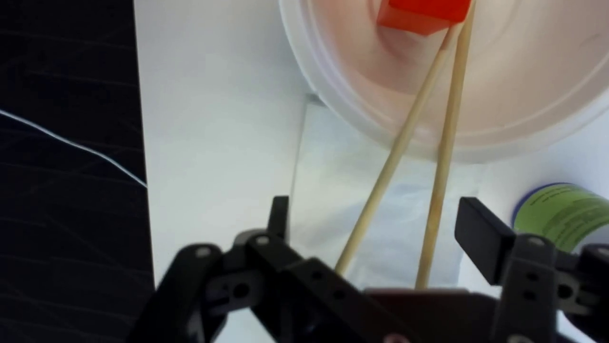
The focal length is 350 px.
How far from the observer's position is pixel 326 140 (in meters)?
0.212

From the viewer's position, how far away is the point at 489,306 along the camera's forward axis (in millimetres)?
90

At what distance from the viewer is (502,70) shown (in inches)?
7.39

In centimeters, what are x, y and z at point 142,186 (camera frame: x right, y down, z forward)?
(-50.9, 4.4, 108.2)

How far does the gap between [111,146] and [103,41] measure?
0.980ft

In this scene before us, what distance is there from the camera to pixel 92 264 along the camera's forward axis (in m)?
1.206

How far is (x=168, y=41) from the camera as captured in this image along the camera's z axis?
202 millimetres

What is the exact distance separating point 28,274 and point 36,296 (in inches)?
3.83

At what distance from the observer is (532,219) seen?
0.668 feet

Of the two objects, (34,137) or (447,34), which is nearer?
(447,34)

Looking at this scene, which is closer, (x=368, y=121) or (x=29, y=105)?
(x=368, y=121)

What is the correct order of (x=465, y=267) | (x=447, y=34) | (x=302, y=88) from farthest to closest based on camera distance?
(x=465, y=267) → (x=302, y=88) → (x=447, y=34)

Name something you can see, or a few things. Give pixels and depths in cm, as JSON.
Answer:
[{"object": "smooth round bowl", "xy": [533, 85], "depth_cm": 17.2}, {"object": "cylindrical can", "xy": [566, 216], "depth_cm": 18.2}]

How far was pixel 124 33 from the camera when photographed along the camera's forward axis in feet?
3.054

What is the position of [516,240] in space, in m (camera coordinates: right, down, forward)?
(0.072, 0.023, 0.120)

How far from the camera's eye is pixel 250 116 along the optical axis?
212 millimetres

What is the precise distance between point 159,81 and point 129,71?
0.885 m

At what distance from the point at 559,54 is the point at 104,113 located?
3.632 feet
